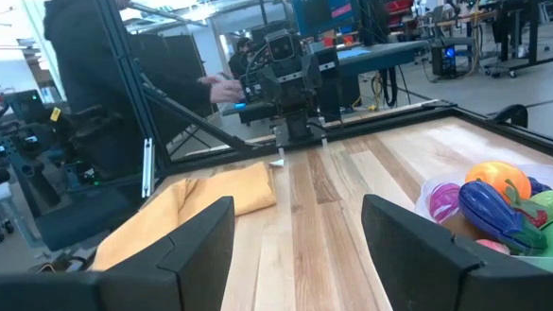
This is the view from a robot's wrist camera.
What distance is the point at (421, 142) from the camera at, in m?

About 0.631 m from the camera.

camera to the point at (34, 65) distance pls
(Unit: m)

That's 3.973 m.

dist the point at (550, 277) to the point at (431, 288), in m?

Just about 0.029 m.

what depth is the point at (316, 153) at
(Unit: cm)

The point at (316, 153) sits about 70.7 cm away.

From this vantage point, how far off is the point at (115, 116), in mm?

Close to 961 mm.

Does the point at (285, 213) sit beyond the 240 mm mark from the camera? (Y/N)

Y

